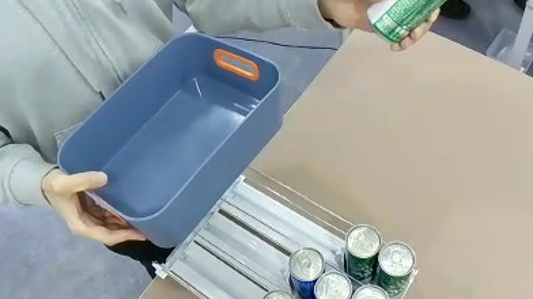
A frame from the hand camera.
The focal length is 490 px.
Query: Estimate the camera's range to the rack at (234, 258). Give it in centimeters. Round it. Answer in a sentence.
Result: The range from the camera to the rack at (234, 258) is 84 cm.
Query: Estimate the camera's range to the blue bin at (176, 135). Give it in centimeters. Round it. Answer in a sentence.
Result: The range from the camera to the blue bin at (176, 135) is 71 cm.
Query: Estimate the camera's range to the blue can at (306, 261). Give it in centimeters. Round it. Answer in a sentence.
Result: The range from the camera to the blue can at (306, 261) is 68 cm.
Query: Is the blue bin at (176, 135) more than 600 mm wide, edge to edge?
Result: Nope
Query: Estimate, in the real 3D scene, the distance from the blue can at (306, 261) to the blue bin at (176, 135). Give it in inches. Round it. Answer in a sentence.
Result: The distance separating the blue can at (306, 261) and the blue bin at (176, 135) is roughly 10 in.
